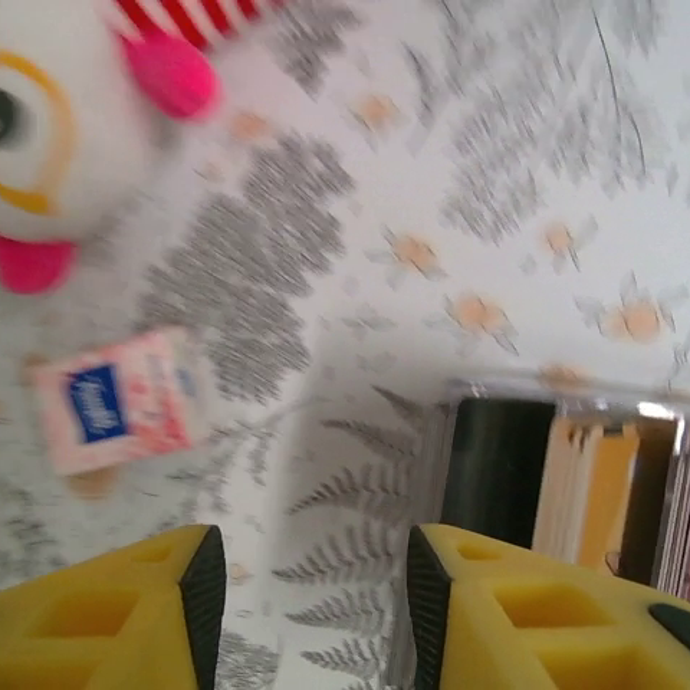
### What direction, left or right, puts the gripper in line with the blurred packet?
left

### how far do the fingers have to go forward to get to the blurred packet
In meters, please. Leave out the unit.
0.137

